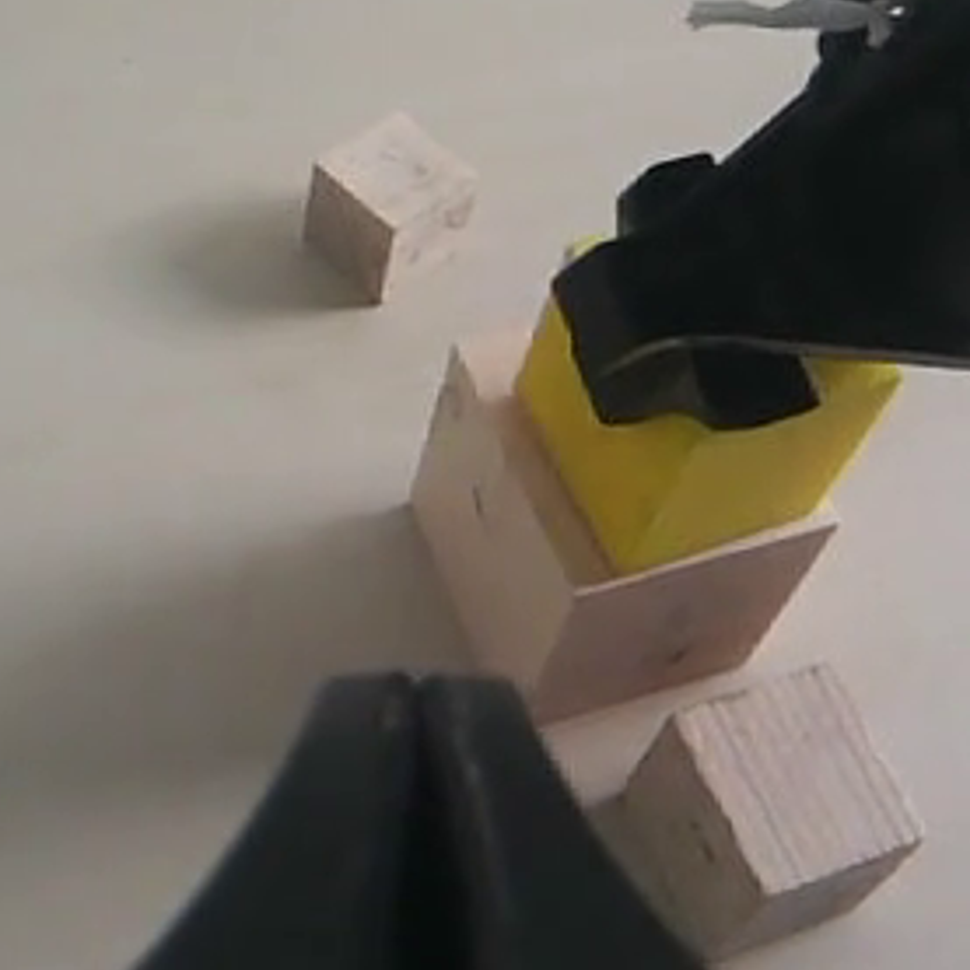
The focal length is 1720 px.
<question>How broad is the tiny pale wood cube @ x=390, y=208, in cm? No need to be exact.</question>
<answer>5</answer>
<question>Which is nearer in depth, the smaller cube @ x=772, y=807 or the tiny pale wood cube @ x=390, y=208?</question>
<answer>smaller cube</answer>
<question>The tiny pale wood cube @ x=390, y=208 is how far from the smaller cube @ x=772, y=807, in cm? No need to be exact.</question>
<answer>22</answer>
